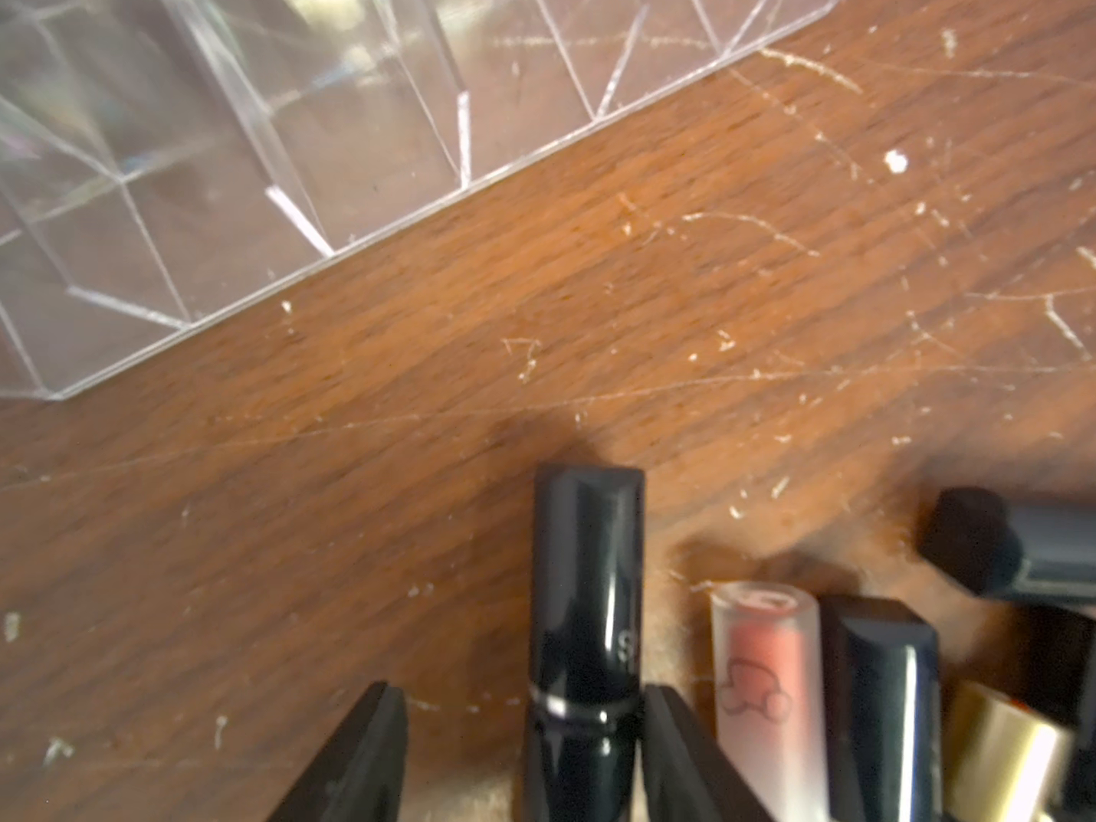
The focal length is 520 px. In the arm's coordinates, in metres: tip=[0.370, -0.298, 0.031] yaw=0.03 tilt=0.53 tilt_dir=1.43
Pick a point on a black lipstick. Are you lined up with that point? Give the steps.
Black lipstick: pixel (589, 601)
Spot straight below the gripper: (516, 696)
Error right in the image ~ 0.012 m
Error up in the image ~ 0.019 m
Image right, in the arm's axes = (cos(yaw), sin(yaw)) = (cos(0.03), sin(0.03)) = (1.000, 0.030)
Image up, in the arm's axes = (-sin(yaw), cos(yaw)) = (-0.030, 1.000)
Move = error right * image right + error up * image up = 0.012 * (1.000, 0.030) + 0.019 * (-0.030, 1.000) = (0.011, 0.019) m
Target = tip + move = (0.370, -0.298) + (0.011, 0.019) = (0.381, -0.279) m
Length of the move = sqrt(0.011**2 + 0.019**2) = 0.022 m
Lined up (within 0.02 m)? 0.022 >= 0.02, so no
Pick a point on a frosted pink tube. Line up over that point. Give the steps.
Frosted pink tube: pixel (766, 689)
Spot straight below the gripper: (516, 696)
Error right in the image ~ 0.043 m
Error up in the image ~ 0.003 m
Image right, in the arm's axes = (cos(yaw), sin(yaw)) = (cos(0.03), sin(0.03)) = (1.000, 0.030)
Image up, in the arm's axes = (-sin(yaw), cos(yaw)) = (-0.030, 1.000)
Move = error right * image right + error up * image up = 0.043 * (1.000, 0.030) + 0.003 * (-0.030, 1.000) = (0.043, 0.004) m
Target = tip + move = (0.370, -0.298) + (0.043, 0.004) = (0.413, -0.294) m
Length of the move = sqrt(0.043**2 + 0.004**2) = 0.043 m
Lined up already (within 0.02 m)? 0.043 >= 0.02, so no
